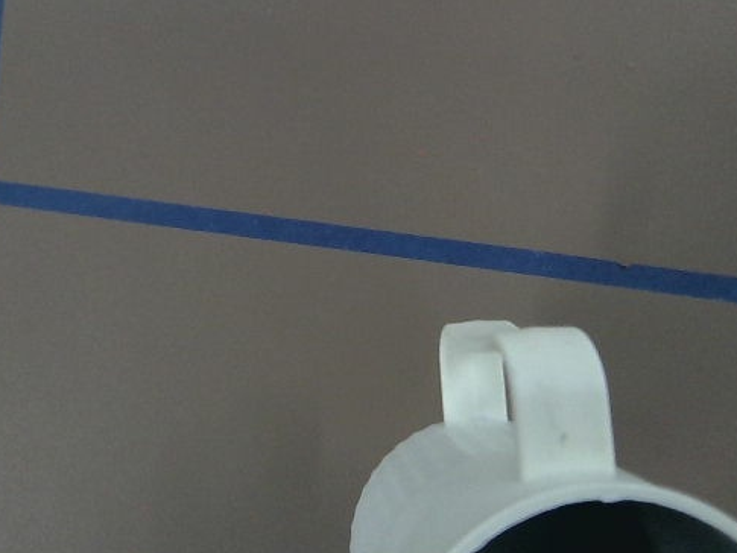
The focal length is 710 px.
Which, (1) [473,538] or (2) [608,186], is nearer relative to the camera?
(1) [473,538]

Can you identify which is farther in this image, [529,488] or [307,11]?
[307,11]

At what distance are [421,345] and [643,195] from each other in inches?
4.05

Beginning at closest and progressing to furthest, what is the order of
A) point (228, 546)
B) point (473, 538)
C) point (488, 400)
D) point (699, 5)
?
1. point (473, 538)
2. point (488, 400)
3. point (699, 5)
4. point (228, 546)

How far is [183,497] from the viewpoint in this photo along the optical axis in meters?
0.292

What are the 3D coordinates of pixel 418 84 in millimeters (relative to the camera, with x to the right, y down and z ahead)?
(20, -75, 276)

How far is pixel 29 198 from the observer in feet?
0.930

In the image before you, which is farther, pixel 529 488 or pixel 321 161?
pixel 321 161

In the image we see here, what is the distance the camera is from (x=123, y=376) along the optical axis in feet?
0.946

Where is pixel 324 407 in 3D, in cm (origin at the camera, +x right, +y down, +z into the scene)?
(-1.8, 5.3, 28.7)

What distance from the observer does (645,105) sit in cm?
27.6

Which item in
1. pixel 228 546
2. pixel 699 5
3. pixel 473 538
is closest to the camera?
pixel 473 538

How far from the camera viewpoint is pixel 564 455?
142 millimetres

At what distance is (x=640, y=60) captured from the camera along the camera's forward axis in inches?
10.80

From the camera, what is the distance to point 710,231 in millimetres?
278

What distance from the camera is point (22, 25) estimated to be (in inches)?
10.94

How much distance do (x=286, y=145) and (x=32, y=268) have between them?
0.118m

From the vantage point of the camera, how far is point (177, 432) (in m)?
0.290

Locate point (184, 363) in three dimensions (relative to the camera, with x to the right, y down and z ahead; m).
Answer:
(-0.076, 0.036, 0.287)

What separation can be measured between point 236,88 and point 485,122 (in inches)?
3.91

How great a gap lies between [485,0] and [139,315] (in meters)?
0.186

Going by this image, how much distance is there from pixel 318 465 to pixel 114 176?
0.144 metres

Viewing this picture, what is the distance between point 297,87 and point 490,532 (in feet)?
0.659
